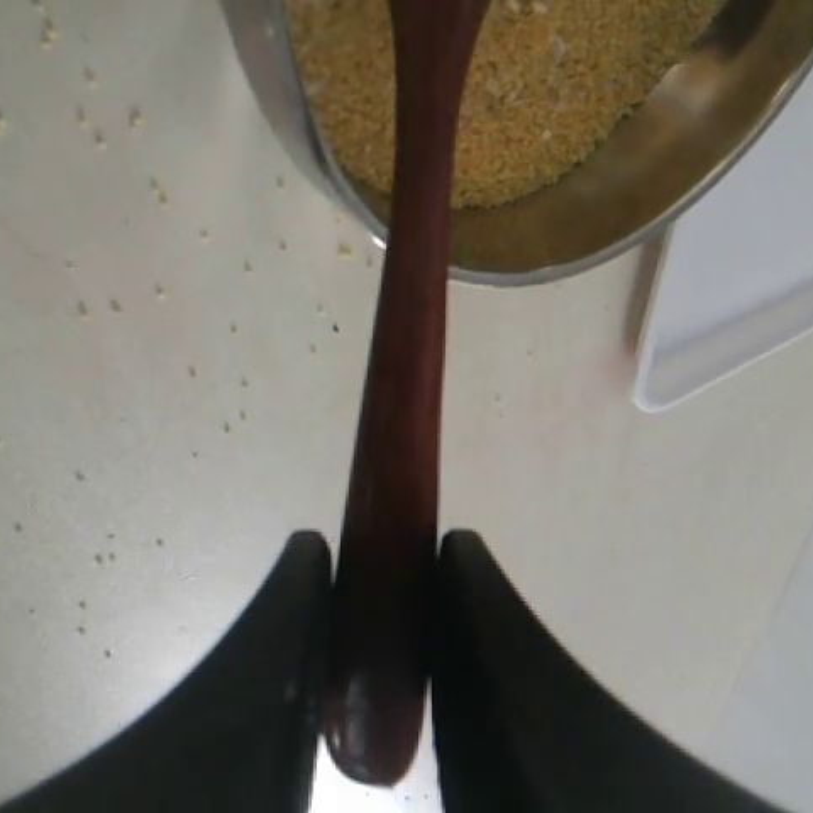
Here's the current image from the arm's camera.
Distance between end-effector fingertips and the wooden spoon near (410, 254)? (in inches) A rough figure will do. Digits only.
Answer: 2
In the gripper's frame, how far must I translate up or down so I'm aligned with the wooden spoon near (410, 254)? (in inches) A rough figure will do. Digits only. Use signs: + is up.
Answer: 2
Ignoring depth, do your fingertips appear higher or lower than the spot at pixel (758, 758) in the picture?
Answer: higher
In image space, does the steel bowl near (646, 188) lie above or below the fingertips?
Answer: above
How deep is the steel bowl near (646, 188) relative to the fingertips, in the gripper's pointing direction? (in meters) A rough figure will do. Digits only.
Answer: 0.08
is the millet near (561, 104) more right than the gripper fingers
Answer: yes
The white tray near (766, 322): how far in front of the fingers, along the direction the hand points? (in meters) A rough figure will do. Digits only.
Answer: 0.27
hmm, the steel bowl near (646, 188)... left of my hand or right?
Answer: right
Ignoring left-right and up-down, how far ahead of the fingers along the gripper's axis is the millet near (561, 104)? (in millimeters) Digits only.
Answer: 81
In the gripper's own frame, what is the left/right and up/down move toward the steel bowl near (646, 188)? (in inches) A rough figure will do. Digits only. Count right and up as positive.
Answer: 2, 2
